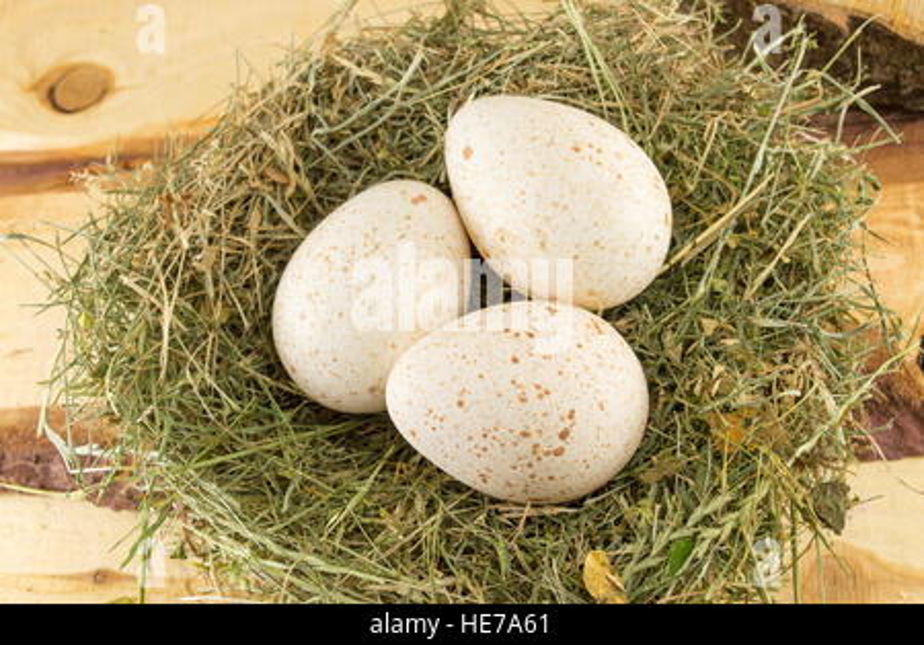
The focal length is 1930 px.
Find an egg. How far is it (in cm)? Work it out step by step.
Pixel: (522, 401)
Opposite edges: (387, 393), (647, 409)
Apparent span = √((647 - 387)² + (409 - 393)²) = 260 px
Actual span ≈ 6.2 cm
Distance = focal length · actual span / apparent span = 1930 · 6.2 / 260 = 46.0 cm
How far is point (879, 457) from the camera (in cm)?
50.6
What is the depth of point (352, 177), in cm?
51.7
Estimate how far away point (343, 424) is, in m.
0.500
